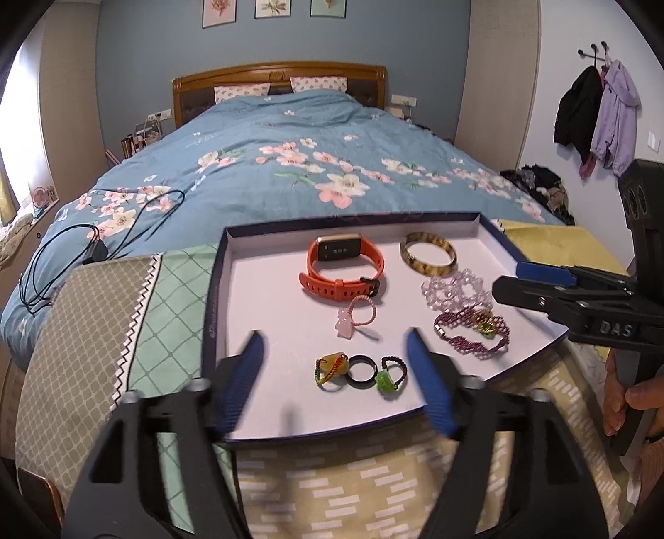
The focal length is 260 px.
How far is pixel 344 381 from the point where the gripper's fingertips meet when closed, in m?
0.044

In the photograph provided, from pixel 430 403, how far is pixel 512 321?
0.566 ft

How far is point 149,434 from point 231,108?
6.194 ft

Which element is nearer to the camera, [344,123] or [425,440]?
[425,440]

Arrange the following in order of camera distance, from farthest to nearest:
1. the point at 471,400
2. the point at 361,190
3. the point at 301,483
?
1. the point at 361,190
2. the point at 301,483
3. the point at 471,400

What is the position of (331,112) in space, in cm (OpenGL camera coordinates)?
(-1.9, 97.1, -140.0)

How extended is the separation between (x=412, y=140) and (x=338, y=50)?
1.357 m

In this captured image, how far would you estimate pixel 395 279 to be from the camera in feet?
0.737

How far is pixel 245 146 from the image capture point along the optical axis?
669 millimetres

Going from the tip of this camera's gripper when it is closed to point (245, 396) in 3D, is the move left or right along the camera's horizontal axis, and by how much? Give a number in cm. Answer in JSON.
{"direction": "left", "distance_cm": 3.3}

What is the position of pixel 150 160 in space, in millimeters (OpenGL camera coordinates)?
(-766, 446, -790)

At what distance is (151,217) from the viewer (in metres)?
0.492

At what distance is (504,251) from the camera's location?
0.248 m

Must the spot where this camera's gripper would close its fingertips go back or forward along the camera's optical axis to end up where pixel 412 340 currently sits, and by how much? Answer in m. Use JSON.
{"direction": "back", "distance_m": 0.025}

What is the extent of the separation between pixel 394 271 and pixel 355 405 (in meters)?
0.131

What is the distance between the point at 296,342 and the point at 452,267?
16.4 centimetres

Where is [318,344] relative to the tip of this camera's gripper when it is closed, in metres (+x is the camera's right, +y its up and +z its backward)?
(-0.011, -0.019, -0.042)

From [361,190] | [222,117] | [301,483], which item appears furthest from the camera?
[222,117]

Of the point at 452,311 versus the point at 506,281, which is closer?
the point at 506,281

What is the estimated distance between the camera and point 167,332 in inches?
6.52

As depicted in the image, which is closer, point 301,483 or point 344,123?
point 301,483

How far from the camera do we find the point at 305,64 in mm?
1561

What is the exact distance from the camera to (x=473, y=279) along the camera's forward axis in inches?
8.96

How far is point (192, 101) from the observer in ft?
4.987

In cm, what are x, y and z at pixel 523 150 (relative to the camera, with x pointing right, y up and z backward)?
(145.2, 89.8, -141.3)

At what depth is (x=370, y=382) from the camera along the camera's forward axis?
15.2 cm

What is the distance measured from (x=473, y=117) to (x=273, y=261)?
8.393 ft
